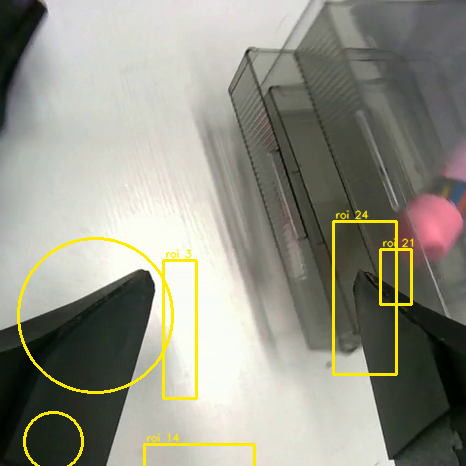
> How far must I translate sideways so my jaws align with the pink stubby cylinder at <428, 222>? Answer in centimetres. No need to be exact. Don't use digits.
right: eleven centimetres
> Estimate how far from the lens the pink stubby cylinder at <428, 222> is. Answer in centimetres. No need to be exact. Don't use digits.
twenty-five centimetres
